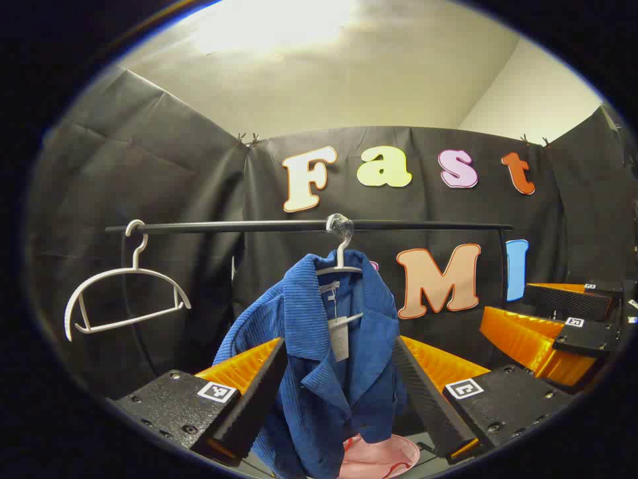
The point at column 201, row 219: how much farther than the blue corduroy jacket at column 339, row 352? 17.7 in, approximately.
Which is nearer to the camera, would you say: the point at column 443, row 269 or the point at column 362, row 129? It's the point at column 443, row 269.
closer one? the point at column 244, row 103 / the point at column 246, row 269 The point at column 246, row 269 is the nearer one.
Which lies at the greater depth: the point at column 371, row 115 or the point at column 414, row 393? The point at column 371, row 115 is deeper.
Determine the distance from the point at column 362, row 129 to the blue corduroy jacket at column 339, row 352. Just about 41.3 in.
